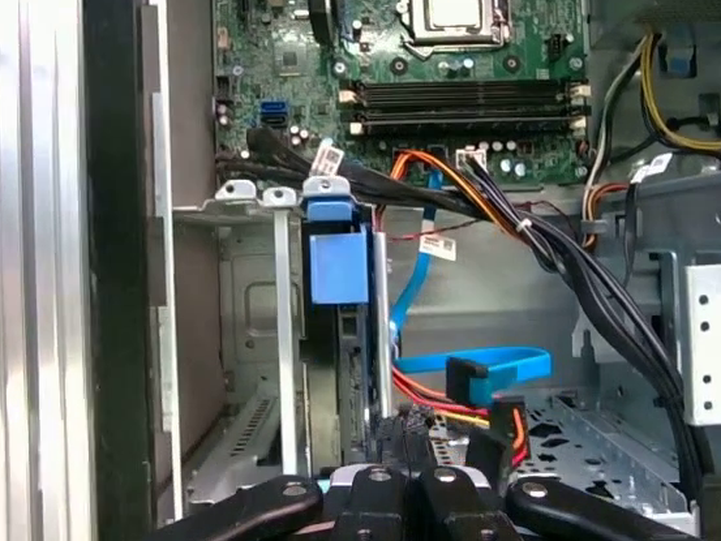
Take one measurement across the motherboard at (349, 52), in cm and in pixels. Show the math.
Real size ≈ 24.4 cm
Edge pixels: (215, 52), (584, 52)
Size in the image = 584 - 215 = 369 px
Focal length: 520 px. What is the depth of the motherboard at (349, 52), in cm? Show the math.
Distance from the camera = focal length × real size / size in the image = 520 × 24.4 / 369 = 34.4 cm
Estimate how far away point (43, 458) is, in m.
0.344
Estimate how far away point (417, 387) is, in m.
0.247
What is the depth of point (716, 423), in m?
0.194
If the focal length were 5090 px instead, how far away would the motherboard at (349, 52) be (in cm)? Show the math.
Distance from the camera = focal length × real size / size in the image = 5090 × 24.4 / 369 = 336.6 cm
